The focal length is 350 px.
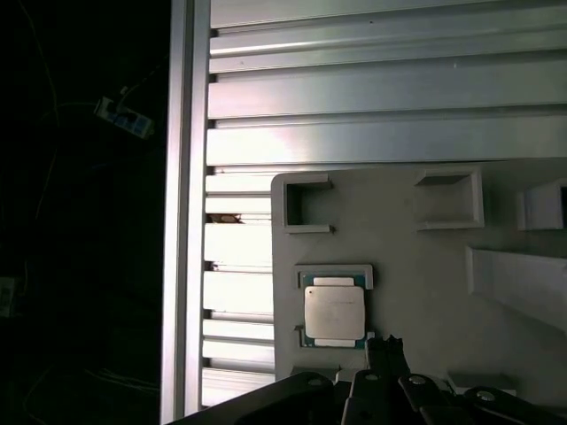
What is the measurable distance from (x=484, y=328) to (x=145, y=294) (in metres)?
1.154

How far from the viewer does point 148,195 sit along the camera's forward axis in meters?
1.213

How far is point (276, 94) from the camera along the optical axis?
0.281 metres

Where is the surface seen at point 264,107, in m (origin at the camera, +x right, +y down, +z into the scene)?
(-0.014, -0.090, 0.282)

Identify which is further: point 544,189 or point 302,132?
point 302,132

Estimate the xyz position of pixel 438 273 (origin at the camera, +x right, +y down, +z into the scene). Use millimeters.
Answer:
(107, 37, 240)

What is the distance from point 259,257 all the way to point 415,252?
0.378ft

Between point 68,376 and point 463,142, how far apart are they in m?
1.491

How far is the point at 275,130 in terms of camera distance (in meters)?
0.280

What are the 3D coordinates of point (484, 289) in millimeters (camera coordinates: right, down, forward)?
(124, 43, 214)

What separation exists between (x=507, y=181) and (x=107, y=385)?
1.384 metres

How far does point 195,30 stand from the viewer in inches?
11.29

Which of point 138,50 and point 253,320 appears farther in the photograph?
point 138,50

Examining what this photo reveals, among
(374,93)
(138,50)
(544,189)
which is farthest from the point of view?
(138,50)

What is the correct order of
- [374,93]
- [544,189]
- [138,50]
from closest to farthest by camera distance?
[544,189]
[374,93]
[138,50]

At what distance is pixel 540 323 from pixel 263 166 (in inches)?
8.62

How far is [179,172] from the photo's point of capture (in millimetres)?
285

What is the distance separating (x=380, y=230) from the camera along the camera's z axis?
0.250 m

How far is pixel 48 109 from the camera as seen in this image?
1339 mm

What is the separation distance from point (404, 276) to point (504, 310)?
66 millimetres

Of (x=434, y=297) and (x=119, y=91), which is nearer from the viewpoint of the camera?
(x=434, y=297)

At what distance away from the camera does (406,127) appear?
0.255 meters

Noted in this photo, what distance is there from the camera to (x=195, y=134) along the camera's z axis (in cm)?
28.7
